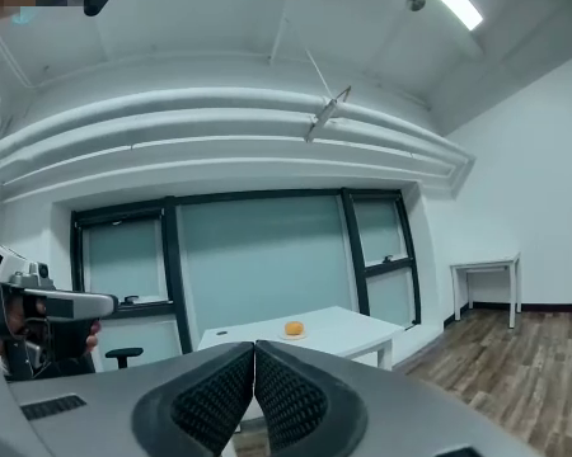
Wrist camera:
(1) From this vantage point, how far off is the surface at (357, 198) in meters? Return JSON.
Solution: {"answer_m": 2.15}
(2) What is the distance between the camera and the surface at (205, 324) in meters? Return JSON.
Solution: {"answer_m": 1.40}
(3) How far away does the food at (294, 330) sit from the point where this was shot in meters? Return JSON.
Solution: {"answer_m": 0.87}
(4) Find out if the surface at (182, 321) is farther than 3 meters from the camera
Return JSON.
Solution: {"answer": false}
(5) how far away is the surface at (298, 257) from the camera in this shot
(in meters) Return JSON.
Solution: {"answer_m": 1.81}
